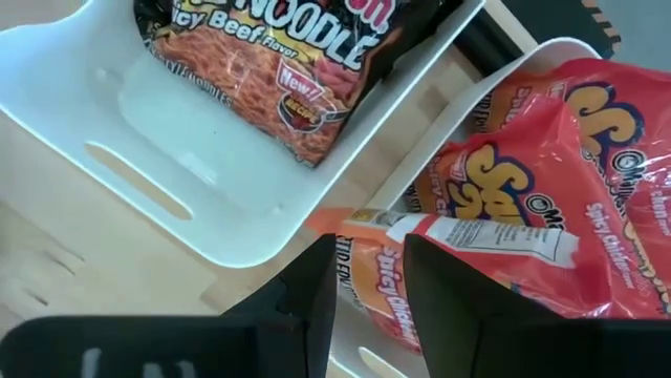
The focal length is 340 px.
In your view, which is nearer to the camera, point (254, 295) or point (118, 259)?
point (254, 295)

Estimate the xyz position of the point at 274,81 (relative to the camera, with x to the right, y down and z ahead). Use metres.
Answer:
(-0.034, -0.057, 0.175)

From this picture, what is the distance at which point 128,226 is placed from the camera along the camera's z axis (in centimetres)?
22.3

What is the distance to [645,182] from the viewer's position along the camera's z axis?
141mm

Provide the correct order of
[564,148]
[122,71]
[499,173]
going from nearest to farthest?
[564,148], [499,173], [122,71]

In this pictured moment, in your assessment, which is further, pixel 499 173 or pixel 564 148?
pixel 499 173

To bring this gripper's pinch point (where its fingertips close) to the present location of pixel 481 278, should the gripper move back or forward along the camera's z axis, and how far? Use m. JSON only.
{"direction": "back", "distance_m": 0.035}

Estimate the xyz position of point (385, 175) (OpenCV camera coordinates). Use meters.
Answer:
(0.031, -0.011, 0.242)

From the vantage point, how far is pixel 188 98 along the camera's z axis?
0.704ft

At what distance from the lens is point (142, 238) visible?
8.85 inches

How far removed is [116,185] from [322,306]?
0.12m

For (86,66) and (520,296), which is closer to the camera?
(520,296)

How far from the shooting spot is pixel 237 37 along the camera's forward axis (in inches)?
6.47

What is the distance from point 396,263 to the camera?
0.14 m

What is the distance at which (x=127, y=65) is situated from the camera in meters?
0.21

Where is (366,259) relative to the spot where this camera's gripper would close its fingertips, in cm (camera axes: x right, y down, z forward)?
(0.0, 1.1, 4.1)

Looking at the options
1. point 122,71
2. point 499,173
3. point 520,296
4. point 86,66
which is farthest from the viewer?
point 122,71

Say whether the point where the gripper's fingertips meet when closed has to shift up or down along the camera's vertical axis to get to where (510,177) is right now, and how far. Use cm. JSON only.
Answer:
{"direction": "up", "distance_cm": 2.5}

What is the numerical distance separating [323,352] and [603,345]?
0.06 meters

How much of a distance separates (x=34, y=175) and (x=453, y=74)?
281 mm

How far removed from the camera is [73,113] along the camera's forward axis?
0.558 ft

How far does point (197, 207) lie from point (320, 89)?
0.12m

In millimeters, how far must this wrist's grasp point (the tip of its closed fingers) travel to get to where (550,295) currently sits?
61

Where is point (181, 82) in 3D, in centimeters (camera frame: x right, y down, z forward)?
(-10.0, -6.9, 21.3)

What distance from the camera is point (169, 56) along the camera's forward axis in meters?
0.18

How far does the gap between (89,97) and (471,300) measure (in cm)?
22.4

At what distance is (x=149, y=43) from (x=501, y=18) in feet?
0.72
